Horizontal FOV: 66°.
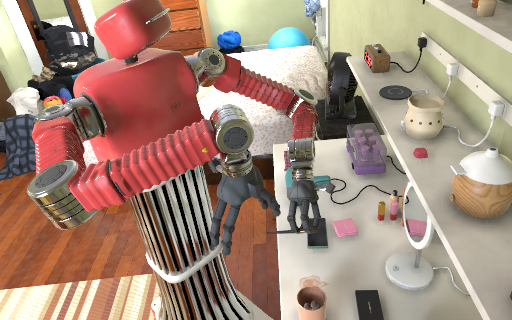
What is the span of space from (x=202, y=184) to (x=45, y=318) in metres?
1.465

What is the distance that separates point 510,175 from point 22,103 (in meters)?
3.980

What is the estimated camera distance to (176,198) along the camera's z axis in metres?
1.290

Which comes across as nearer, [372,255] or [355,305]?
[355,305]

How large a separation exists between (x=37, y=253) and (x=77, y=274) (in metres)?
0.405

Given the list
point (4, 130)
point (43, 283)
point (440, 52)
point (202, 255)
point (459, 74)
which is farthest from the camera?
point (4, 130)

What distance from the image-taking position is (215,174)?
2.931 meters

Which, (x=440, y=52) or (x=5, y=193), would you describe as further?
(x=5, y=193)

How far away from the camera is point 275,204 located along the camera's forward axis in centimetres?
83.9

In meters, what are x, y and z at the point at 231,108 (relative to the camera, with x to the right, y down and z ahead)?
(-0.044, -0.092, 0.700)

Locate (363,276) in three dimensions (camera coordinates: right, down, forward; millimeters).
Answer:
(331, 359, 1210)

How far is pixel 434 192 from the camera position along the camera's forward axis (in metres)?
0.882

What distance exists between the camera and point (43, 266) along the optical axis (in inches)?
96.69

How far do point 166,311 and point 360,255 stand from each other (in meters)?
0.864

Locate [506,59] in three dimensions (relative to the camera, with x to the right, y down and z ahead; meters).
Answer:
(0.590, -0.237, 0.924)

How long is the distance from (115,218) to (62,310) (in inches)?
29.36

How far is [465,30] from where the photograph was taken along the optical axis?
1108mm

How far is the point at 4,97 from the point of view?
3.927 meters

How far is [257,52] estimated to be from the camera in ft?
12.797

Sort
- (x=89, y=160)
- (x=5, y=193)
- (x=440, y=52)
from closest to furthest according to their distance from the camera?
1. (x=440, y=52)
2. (x=89, y=160)
3. (x=5, y=193)

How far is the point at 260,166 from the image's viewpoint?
2895 millimetres

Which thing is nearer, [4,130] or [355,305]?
[355,305]

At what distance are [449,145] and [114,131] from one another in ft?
2.923
